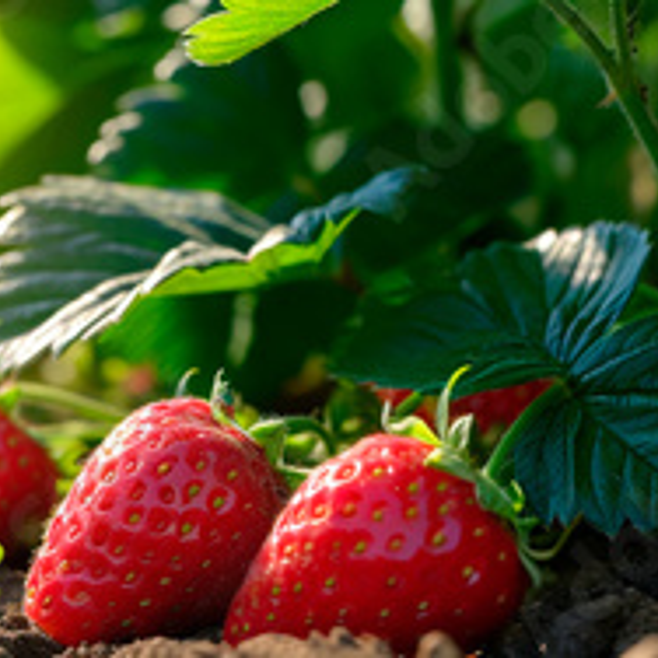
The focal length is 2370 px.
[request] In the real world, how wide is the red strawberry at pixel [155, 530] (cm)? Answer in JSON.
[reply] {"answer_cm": 2.8}
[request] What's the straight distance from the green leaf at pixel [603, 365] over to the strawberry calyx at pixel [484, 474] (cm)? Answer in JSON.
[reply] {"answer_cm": 2.8}
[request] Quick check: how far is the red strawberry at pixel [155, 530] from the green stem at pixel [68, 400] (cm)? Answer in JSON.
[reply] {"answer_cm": 6.9}
